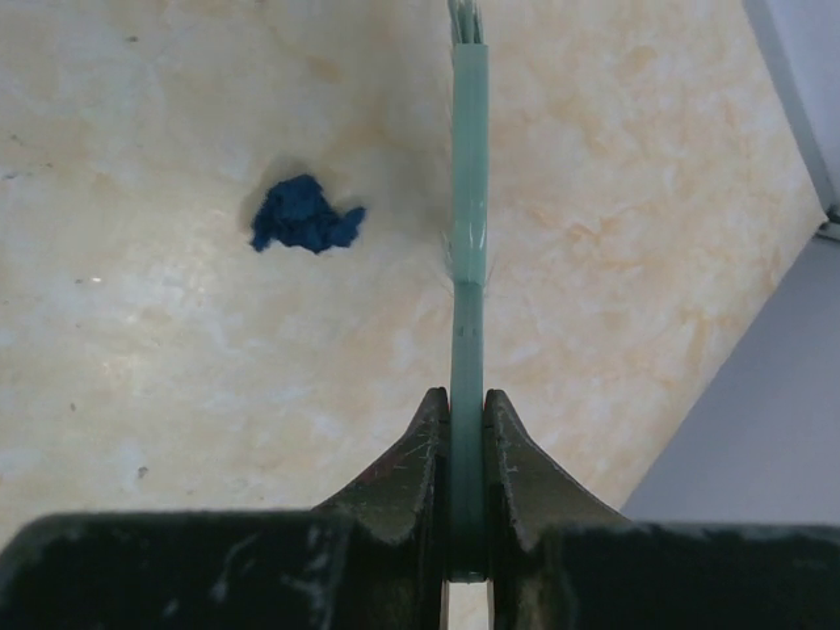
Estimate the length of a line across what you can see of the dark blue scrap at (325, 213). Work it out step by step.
Actual size ~ 4.6 cm
Edges: (257, 212), (363, 215)
Size in pixels = sqrt((363 - 257)**2 + (215 - 212)**2) = 106 px
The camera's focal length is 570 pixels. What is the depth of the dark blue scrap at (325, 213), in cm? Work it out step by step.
Distance = focal length * actual size / size in pixels = 570 * 4.6 / 106 = 24.7 cm
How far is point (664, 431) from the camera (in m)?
0.494
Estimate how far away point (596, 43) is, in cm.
30.0
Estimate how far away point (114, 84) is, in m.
0.197
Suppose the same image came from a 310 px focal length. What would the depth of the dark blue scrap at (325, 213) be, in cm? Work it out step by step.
Distance = focal length * actual size / size in pixels = 310 * 4.6 / 106 = 13.5 cm
